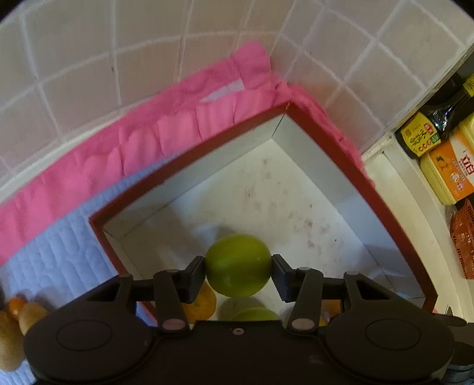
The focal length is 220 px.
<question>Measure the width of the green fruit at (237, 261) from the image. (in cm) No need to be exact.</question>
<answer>4</answer>
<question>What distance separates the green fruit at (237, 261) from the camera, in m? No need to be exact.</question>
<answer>0.12</answer>
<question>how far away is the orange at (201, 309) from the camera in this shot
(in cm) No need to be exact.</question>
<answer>15</answer>
